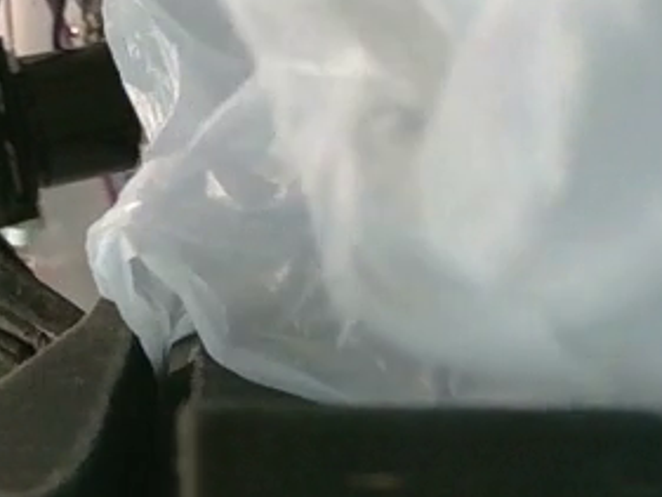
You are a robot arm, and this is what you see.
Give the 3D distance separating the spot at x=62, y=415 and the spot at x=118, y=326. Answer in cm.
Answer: About 2.5 cm.
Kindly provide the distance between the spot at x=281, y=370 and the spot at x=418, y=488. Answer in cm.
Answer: About 6.2 cm.
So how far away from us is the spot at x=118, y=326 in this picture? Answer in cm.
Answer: About 10.7 cm.
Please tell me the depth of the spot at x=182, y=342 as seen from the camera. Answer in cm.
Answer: About 10.6 cm.
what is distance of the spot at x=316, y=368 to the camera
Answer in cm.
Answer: About 9.7 cm.
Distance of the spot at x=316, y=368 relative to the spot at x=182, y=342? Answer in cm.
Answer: About 1.7 cm.
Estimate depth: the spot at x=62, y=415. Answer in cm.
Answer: About 8.3 cm.
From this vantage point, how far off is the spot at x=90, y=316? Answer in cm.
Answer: About 11.1 cm.
